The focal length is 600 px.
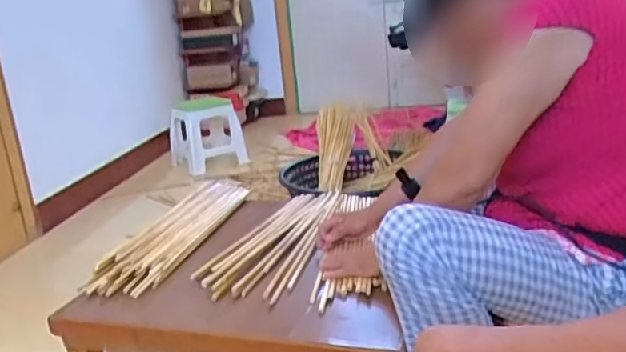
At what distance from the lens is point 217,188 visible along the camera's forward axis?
165.5 centimetres

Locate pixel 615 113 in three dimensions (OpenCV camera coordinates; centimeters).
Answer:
(44.2, -9.2, 87.8)

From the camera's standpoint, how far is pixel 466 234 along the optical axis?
86.4 cm

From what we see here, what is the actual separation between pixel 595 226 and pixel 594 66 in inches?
9.63

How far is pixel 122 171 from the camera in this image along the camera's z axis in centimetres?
275.4

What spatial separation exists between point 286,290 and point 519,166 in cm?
46.3

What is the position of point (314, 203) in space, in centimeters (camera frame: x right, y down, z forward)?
(0.3, 7.1, 155.5)

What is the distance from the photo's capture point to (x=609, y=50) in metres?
0.852

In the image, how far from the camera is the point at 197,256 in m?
1.255

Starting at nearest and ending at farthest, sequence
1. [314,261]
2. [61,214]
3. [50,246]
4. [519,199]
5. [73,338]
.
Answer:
[519,199] < [73,338] < [314,261] < [50,246] < [61,214]

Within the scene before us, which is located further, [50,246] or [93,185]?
[93,185]

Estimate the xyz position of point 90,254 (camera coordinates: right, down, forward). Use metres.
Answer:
(-0.701, 0.246, 1.899)

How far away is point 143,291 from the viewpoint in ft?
3.767

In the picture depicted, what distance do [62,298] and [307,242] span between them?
0.892 metres

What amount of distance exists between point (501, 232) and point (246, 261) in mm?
527

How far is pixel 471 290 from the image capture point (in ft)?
2.844

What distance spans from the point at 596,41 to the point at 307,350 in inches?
24.60

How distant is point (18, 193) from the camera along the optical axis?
200.1 cm

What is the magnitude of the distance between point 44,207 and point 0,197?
1.283 feet

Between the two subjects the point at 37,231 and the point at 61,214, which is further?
the point at 61,214

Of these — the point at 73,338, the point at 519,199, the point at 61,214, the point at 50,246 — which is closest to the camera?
the point at 519,199

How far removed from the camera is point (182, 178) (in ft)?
8.877

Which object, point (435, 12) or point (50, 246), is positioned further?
point (50, 246)
